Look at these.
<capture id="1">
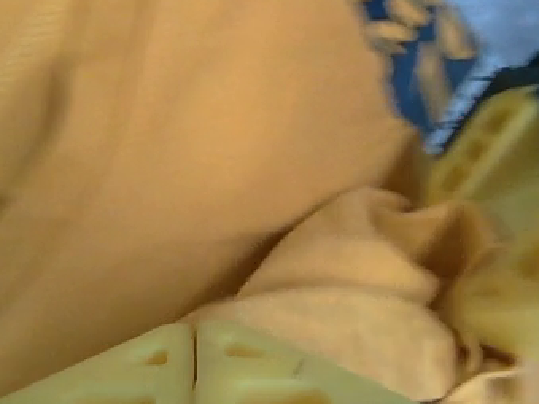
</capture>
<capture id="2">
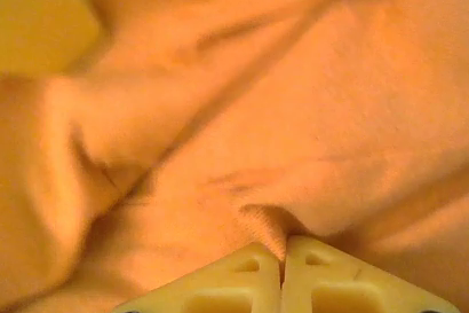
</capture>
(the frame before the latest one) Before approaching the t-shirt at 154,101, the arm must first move 9mm left and 8mm up.
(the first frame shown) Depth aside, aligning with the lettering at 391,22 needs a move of 75mm right and 6mm up.
